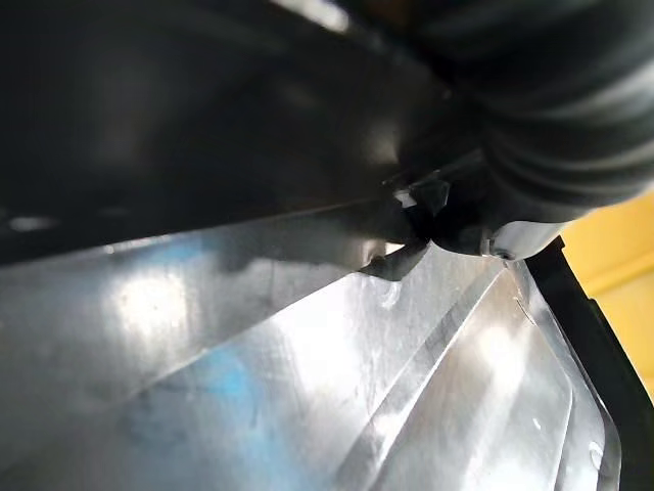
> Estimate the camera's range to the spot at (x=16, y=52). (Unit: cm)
Looks like 2.8 centimetres.
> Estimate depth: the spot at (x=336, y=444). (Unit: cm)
Maybe 9.6 centimetres.
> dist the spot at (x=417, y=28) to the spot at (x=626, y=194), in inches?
Roughly 2.1 inches.
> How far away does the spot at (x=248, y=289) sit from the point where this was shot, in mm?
Around 85 millimetres.
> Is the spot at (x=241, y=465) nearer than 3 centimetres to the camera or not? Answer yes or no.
no
